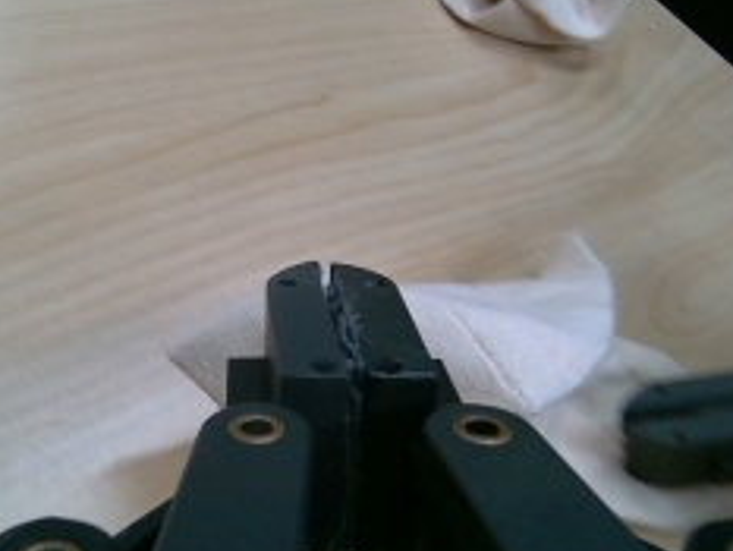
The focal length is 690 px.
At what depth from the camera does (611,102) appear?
0.361 metres

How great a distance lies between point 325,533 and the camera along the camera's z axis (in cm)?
8.3

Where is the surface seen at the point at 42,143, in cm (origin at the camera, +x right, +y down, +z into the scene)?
(-8.7, -3.6, 17.4)

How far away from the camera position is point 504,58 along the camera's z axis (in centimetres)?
33.6

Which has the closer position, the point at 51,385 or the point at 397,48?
the point at 51,385

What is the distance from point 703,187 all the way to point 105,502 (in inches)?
12.36

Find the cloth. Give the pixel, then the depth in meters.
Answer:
(520, 338), 0.184 meters

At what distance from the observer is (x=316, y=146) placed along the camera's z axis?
23.0 centimetres

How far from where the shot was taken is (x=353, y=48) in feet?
0.913

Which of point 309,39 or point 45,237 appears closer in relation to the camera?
point 45,237

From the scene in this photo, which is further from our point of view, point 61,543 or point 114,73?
point 114,73

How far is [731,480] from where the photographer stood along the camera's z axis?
18.9 cm

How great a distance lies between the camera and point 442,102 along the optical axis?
0.932 ft

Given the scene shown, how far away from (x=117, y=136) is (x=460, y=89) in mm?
158

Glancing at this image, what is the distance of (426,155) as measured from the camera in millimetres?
256

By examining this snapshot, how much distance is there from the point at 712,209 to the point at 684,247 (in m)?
0.047

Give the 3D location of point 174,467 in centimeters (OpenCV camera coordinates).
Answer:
(-4.1, 4.1, 14.0)

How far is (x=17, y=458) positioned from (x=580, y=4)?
328 mm
